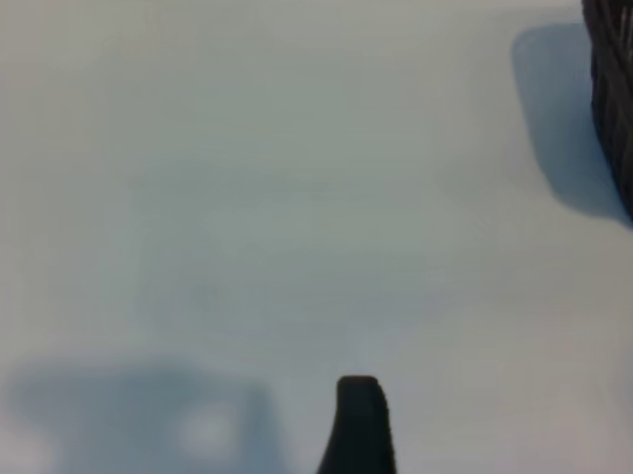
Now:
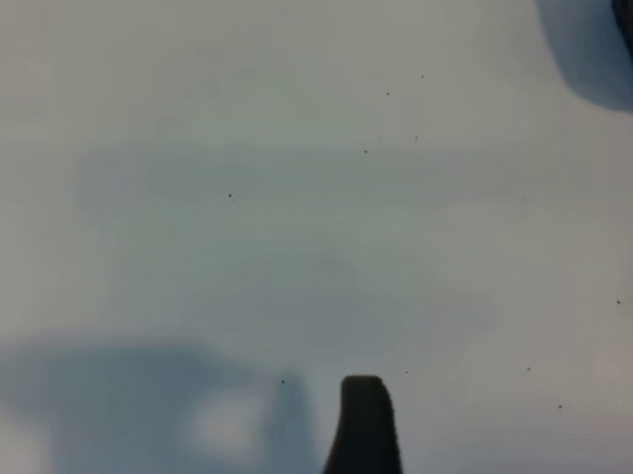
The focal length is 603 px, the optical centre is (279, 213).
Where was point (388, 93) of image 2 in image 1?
[384, 208]
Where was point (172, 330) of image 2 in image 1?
[212, 420]
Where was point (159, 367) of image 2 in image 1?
[202, 451]
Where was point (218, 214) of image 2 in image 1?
[246, 318]
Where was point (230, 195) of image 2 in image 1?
[255, 302]
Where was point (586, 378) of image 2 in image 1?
[546, 458]
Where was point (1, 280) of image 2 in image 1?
[76, 379]
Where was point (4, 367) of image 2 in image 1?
[81, 453]
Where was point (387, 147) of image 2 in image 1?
[383, 256]
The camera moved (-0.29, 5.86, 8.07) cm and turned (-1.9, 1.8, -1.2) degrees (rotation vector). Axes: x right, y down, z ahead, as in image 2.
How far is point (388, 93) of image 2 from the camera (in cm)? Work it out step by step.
Same point in image 1: (384, 208)
Lens distortion: small
With the camera's turn undone = (384, 208) rotated by (1.9, -1.8, 1.2) degrees = (365, 190)
Parallax in y = 190 - 93 = 97 px
Pixels from centre = 190 - 213 = -23 px
Depth = (focal length × move down - pixels from centre × move ahead) / parallax = (603 × 5.86 - (-23) × 8.07) / 97 = (3533.58 - (-185.61)) / 97 = 3719.19 / 97 = 38.3 cm
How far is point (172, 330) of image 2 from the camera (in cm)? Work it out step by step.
Same point in image 1: (212, 420)
Lens distortion: small
With the camera's turn undone = (212, 420) rotated by (1.9, -1.8, 1.2) degrees = (189, 397)
Parallax in y = 397 - 330 = 67 px
Pixels from centre = 397 - 213 = 184 px
Depth = (focal length × move down - pixels from centre × move ahead) / parallax = (603 × 5.86 - 184 × 8.07) / 67 = (3533.58 - 1484.88) / 67 = 2048.7 / 67 = 30.6 cm
